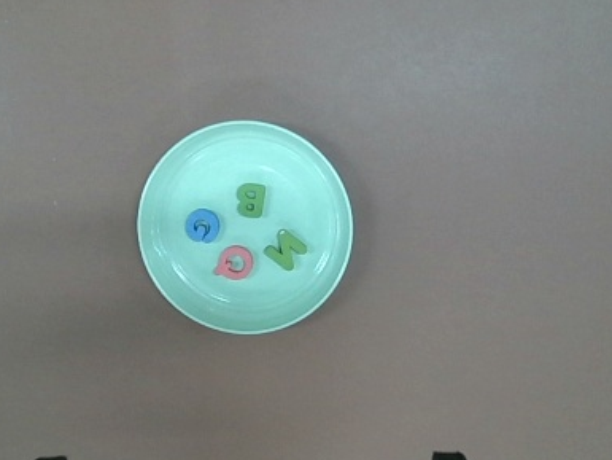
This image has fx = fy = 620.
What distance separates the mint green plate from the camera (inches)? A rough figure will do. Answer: 23 inches.
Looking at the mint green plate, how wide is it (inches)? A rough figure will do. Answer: 8 inches.
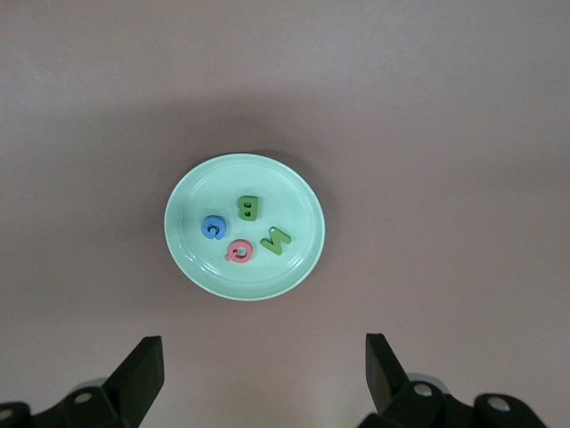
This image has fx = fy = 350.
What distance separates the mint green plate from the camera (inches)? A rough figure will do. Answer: 17 inches.
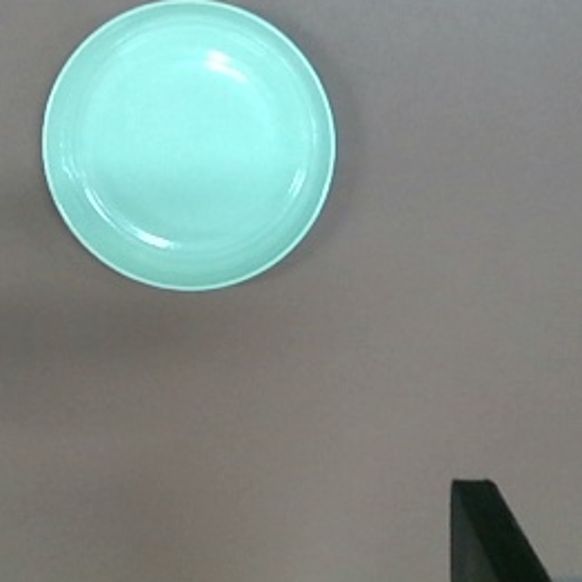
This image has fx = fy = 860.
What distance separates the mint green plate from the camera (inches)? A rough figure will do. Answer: 24 inches.
